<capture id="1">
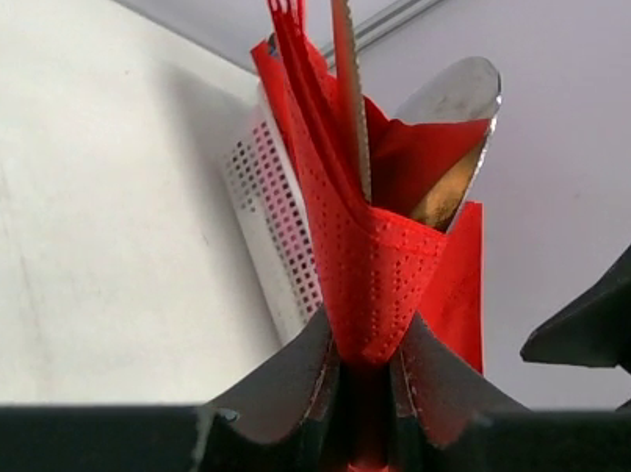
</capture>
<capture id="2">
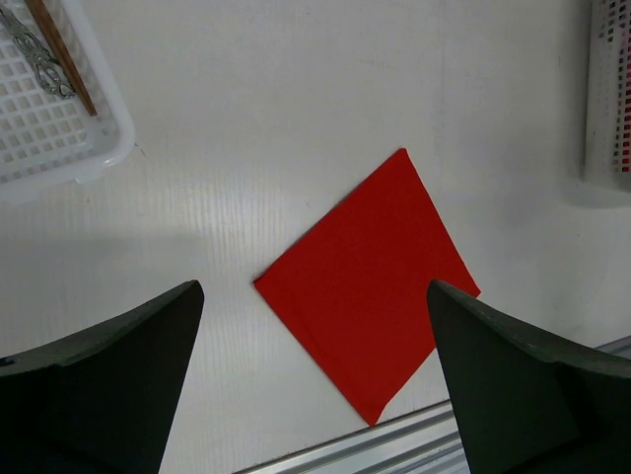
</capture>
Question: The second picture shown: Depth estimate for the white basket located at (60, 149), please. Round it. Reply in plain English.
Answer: Looks like 0.25 m.

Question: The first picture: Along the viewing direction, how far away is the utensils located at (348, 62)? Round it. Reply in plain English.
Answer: Looks like 0.10 m.

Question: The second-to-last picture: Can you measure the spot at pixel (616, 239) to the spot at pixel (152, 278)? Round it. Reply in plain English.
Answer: Approximately 0.58 m.

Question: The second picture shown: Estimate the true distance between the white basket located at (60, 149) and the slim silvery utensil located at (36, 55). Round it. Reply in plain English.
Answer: Estimated: 0.06 m.

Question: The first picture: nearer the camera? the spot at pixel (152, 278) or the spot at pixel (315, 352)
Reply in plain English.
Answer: Should be the spot at pixel (315, 352).

